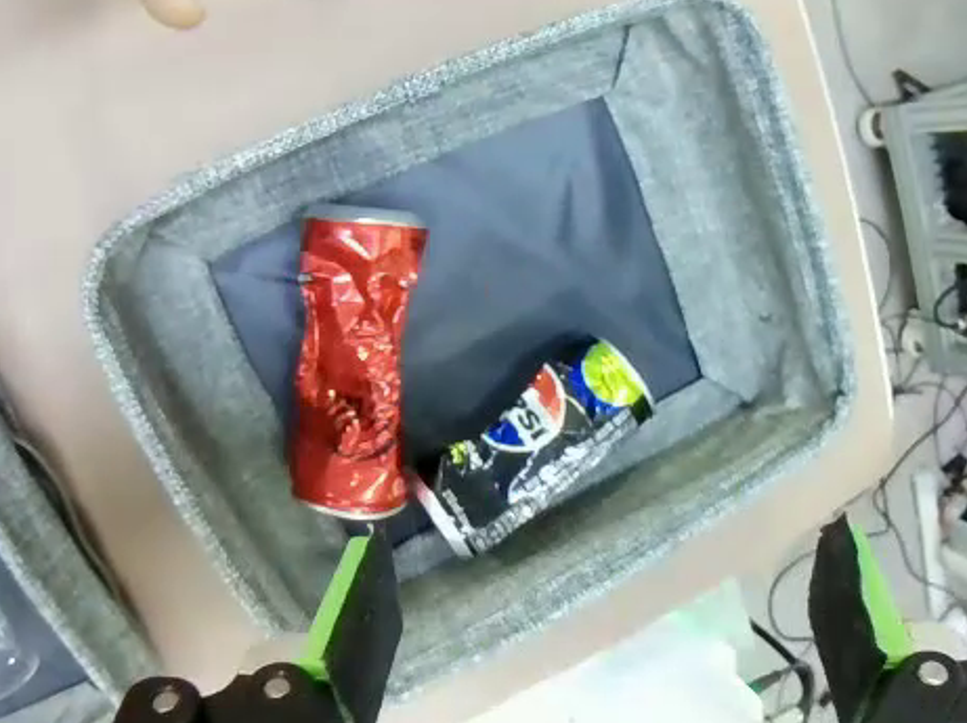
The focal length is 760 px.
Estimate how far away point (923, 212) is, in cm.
144.6
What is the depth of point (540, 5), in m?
0.343
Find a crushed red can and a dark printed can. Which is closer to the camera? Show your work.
Crushed red can: at (355, 390), depth ≈ 29.3 cm
Dark printed can: at (535, 445), depth ≈ 33.3 cm
Comparison: 29.3 < 33.3
Closer to the camera: crushed red can
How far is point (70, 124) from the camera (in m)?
0.274
